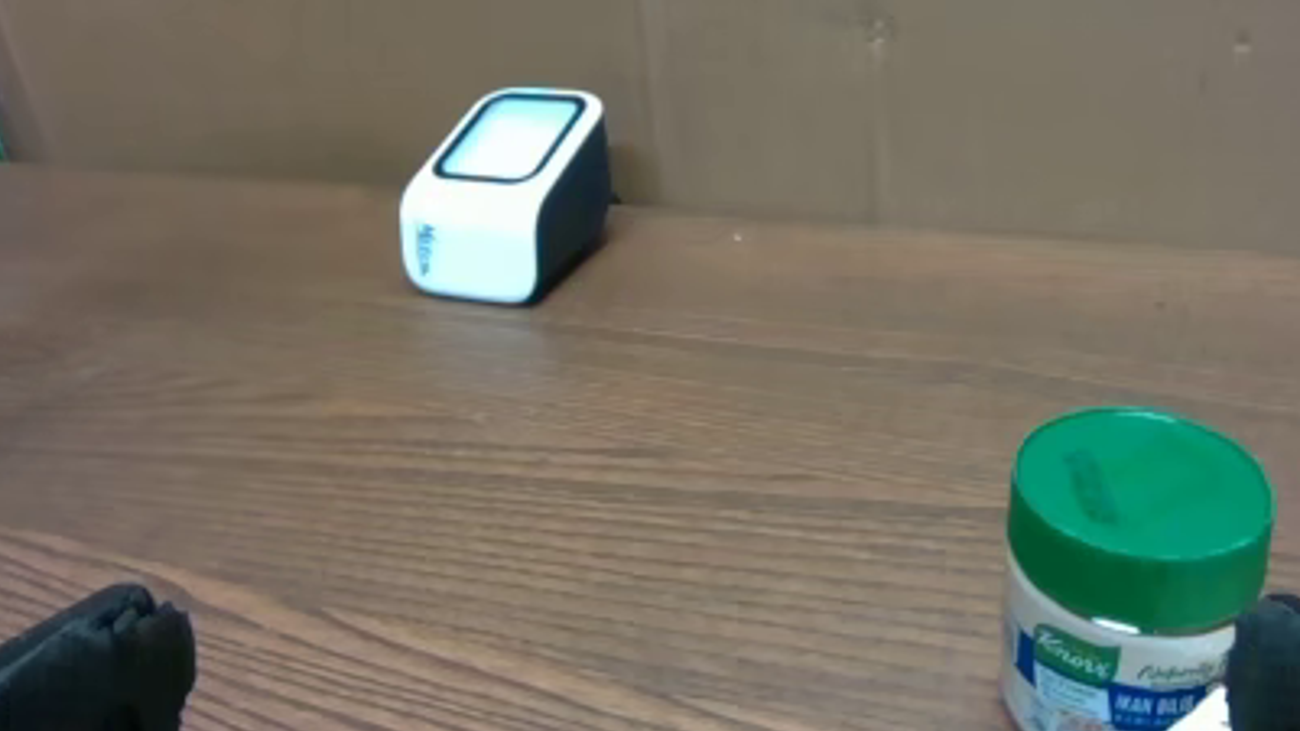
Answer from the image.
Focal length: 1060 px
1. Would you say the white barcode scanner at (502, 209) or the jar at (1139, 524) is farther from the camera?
The white barcode scanner.
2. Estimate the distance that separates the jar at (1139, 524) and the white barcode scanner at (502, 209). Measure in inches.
Roughly 15.4 inches.
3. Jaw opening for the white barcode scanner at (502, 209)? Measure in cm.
Roughly 11.9 centimeters.
